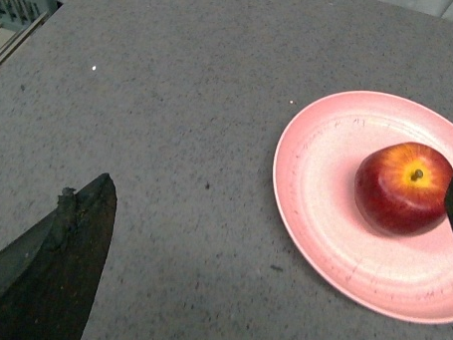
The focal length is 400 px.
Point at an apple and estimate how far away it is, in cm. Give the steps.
Pixel: (401, 181)
Opposite edges: (392, 231), (411, 142)
Apparent size = √((411 - 392)² + (231 - 142)²) = 91 px
True size ≈ 7.6 cm
Distance = focal length × true size / apparent size = 400 × 7.6 / 91 = 33.4 cm
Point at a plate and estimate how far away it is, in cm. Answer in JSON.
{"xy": [410, 278], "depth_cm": 33.8}
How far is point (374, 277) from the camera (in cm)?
33.4
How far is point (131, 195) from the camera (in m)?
0.359
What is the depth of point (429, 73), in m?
0.517
